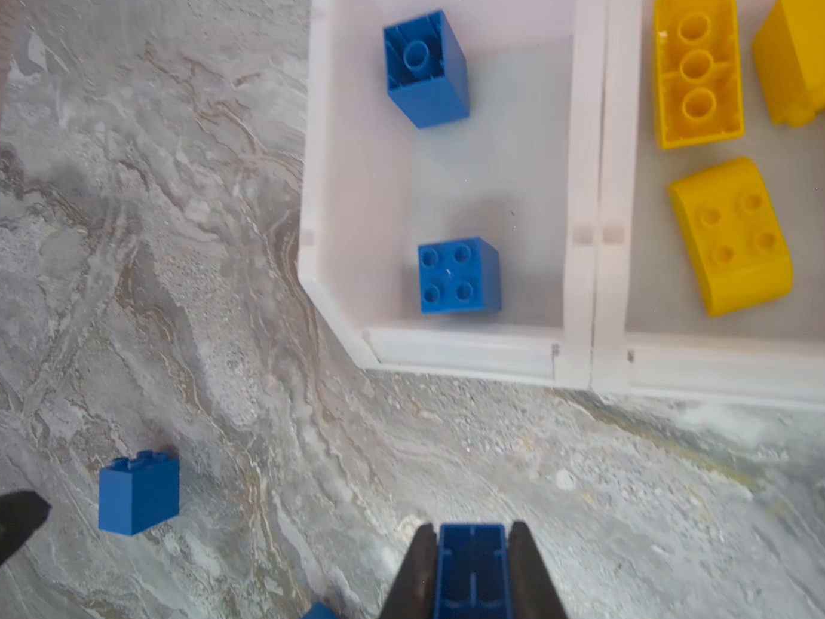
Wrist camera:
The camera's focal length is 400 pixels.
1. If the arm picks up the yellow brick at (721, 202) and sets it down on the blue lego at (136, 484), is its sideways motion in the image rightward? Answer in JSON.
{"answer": "no"}
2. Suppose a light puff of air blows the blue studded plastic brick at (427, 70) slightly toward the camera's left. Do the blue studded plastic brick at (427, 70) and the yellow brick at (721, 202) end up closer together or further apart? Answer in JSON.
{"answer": "further apart"}
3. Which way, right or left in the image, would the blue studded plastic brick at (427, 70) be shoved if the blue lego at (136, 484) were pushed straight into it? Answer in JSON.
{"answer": "right"}
